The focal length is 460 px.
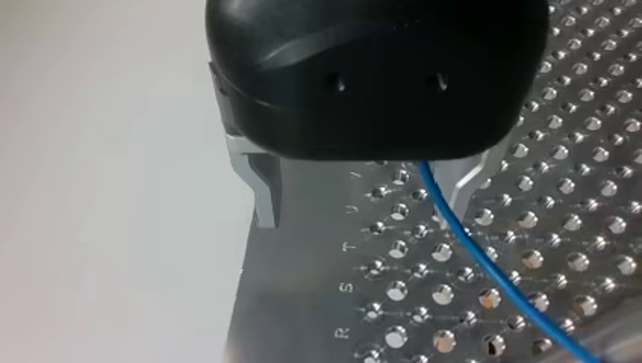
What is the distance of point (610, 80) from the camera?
26.0 centimetres

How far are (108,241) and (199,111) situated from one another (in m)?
0.088

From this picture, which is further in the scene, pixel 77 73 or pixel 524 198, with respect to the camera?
pixel 77 73

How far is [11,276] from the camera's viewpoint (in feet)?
0.723

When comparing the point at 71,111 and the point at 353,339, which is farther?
the point at 71,111

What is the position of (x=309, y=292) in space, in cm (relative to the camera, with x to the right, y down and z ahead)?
(-0.7, 4.4, 20.8)

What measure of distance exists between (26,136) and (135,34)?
0.309ft

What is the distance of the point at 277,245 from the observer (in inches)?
8.67

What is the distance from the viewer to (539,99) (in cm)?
25.6

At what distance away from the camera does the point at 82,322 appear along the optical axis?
8.19 inches

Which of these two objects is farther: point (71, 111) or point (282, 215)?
point (71, 111)

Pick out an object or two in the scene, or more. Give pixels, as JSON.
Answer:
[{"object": "blue cable", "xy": [474, 253]}]

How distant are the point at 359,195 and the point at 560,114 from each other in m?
0.120

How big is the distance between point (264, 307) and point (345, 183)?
0.074 m

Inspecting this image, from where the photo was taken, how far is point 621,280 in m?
0.204

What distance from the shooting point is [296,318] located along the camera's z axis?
0.665ft

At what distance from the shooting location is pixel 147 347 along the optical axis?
0.201 m

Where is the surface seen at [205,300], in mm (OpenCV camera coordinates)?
(-55, 48, 211)
